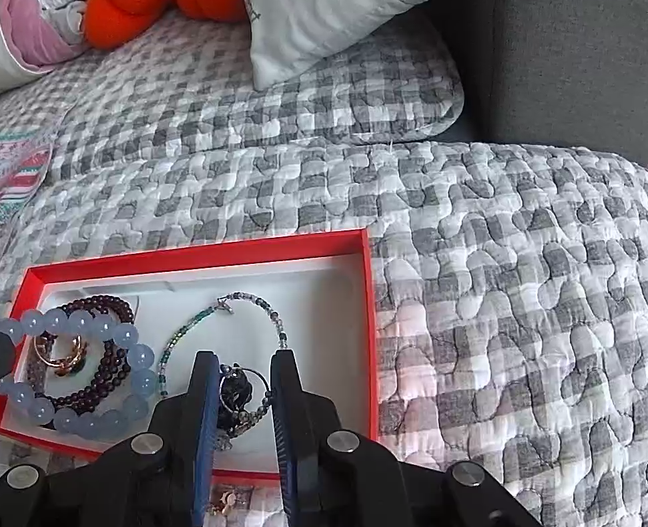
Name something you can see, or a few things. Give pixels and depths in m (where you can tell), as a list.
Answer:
- pale blue bead bracelet (71, 327)
- black charm (237, 389): 0.141 m
- dark red bead bracelet (98, 309)
- red box (191, 256): 0.173 m
- thin green beaded chain (189, 324)

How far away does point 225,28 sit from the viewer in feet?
1.640

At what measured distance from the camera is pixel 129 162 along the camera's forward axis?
0.355 meters

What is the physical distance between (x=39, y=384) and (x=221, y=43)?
459 millimetres

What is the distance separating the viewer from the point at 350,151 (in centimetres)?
28.4

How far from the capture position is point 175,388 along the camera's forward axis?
0.154 meters

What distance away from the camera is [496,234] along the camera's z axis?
21.7cm

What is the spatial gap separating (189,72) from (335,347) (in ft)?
1.338

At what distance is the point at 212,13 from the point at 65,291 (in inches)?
17.96

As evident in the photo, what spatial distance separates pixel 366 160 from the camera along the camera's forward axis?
27.3cm

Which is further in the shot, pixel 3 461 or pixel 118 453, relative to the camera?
pixel 3 461

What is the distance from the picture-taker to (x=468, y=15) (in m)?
0.273

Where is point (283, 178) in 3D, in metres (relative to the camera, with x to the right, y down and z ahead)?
(-0.026, -0.057, 0.273)

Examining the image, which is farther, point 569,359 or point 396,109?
point 396,109

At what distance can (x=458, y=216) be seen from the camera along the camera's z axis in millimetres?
229

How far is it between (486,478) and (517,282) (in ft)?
0.491

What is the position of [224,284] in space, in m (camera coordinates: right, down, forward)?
(-0.044, 0.009, 0.177)

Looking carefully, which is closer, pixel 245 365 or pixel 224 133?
pixel 245 365
